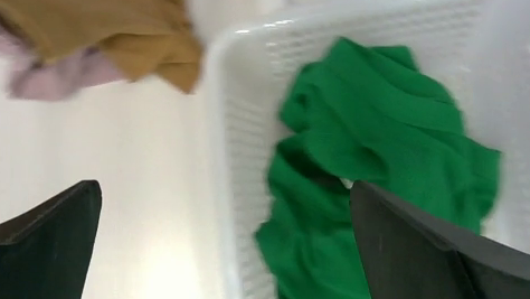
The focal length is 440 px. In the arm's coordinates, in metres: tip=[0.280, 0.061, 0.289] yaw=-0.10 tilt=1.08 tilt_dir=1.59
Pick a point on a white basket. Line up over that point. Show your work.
White basket: pixel (499, 36)
Where the gripper would land: (287, 206)
Offset right in the image ~ 0.174 m
Offset up in the image ~ 0.131 m
Image right, in the arm's axes = (cos(yaw), sin(yaw)) = (cos(-0.10), sin(-0.10)) = (0.995, -0.100)
Image up, in the arm's axes = (-sin(yaw), cos(yaw)) = (0.100, 0.995)
Move = offset right * image right + offset up * image up = 0.174 * (0.995, -0.100) + 0.131 * (0.100, 0.995) = (0.186, 0.113) m
New position = tip + move = (0.280, 0.061) + (0.186, 0.113) = (0.466, 0.174) m
Length of the move = sqrt(0.186**2 + 0.113**2) = 0.218 m
Lined up before moving (within 0.02 m)? 0.218 >= 0.02, so no
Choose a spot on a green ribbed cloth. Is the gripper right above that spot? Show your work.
Green ribbed cloth: pixel (367, 118)
Where the gripper would land: (287, 206)
Offset right in the image ~ 0.066 m
Offset up in the image ~ 0.065 m
Image right, in the arm's axes = (cos(yaw), sin(yaw)) = (cos(-0.10), sin(-0.10)) = (0.995, -0.100)
Image up, in the arm's axes = (-sin(yaw), cos(yaw)) = (0.100, 0.995)
Move = offset right * image right + offset up * image up = 0.066 * (0.995, -0.100) + 0.065 * (0.100, 0.995) = (0.072, 0.058) m
New position = tip + move = (0.280, 0.061) + (0.072, 0.058) = (0.352, 0.119) m
Length of the move = sqrt(0.072**2 + 0.058**2) = 0.092 m
Lined up (within 0.02 m)? 0.092 >= 0.02, so no
